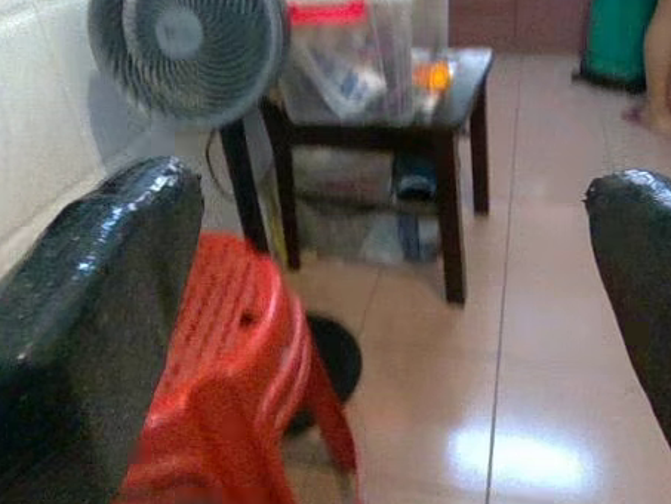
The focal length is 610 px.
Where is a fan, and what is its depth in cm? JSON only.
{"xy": [188, 24], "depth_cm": 72.7}
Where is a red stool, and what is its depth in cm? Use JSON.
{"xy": [243, 363], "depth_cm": 56.3}
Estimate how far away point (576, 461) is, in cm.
92.7
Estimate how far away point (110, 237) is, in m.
0.070
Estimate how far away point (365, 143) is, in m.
1.087
